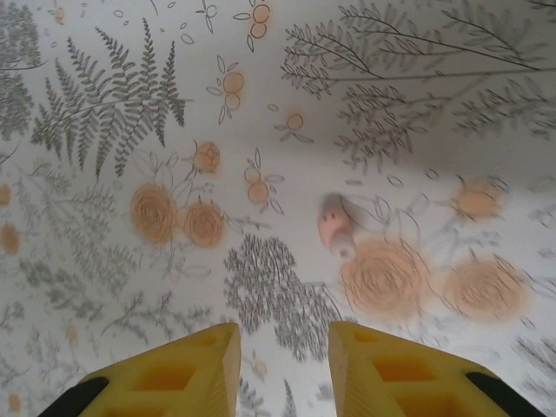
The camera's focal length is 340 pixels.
### If I'm looking through this camera, how far away is pixel [528, 107]? No need to be exact. Reply in plain English.
The depth is 13cm.

### If I'm looking through this camera, how far away is pixel [369, 208]? No need to be exact. Reply in plain English.
The depth is 16cm.

### If I'm looking through this camera, how far away is pixel [525, 26]? No need to be exact. Reply in plain English.
The depth is 13cm.

### If I'm looking through this camera, how far away is pixel [519, 253]? No need to be exact. Reply in plain English.
The depth is 14cm.

